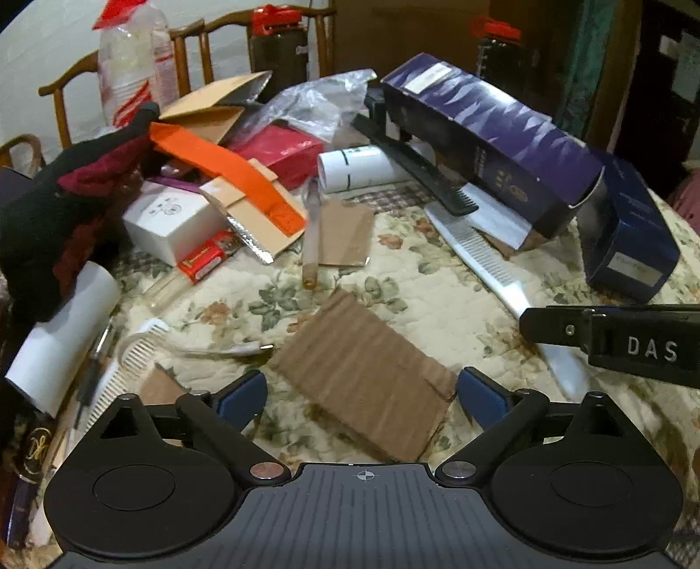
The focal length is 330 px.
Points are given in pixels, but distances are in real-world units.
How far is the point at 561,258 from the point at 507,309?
82mm

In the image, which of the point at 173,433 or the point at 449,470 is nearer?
the point at 449,470

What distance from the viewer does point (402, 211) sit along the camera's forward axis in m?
0.252

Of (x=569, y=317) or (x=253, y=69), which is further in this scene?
(x=253, y=69)

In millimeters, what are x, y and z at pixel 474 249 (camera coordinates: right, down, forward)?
(79, -34, 223)

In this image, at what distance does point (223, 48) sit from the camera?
2.805ft

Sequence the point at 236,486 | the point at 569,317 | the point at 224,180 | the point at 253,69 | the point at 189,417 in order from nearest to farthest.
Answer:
the point at 236,486 < the point at 189,417 < the point at 569,317 < the point at 224,180 < the point at 253,69

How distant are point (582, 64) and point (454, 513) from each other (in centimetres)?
122.6

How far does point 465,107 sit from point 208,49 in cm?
96.8

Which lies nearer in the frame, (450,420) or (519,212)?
(450,420)

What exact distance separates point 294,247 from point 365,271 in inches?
2.16

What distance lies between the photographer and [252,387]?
0.403ft

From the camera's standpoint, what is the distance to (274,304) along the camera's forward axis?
0.624ft

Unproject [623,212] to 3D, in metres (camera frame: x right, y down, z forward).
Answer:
(0.178, -0.058, 0.167)

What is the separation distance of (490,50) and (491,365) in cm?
45.1

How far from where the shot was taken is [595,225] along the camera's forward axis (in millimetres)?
206

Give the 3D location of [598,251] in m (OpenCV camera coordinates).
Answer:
(0.171, -0.033, 0.192)

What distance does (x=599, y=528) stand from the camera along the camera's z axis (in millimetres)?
34

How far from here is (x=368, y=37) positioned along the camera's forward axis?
0.917m

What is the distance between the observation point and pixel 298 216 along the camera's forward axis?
0.230 meters

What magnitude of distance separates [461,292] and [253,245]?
0.449 ft

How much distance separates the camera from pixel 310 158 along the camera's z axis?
26.5cm

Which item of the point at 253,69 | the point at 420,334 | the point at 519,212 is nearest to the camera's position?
the point at 420,334
